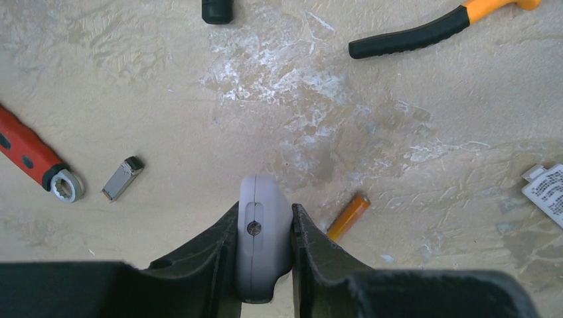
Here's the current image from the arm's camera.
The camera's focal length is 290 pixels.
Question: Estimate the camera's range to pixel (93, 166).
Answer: about 10.4 inches

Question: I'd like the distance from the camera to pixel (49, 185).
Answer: about 10.6 inches

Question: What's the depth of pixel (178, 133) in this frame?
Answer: about 9.0 inches

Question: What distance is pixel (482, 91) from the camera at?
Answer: about 6.4 inches

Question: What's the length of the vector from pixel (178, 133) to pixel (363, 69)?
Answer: about 5.8 inches

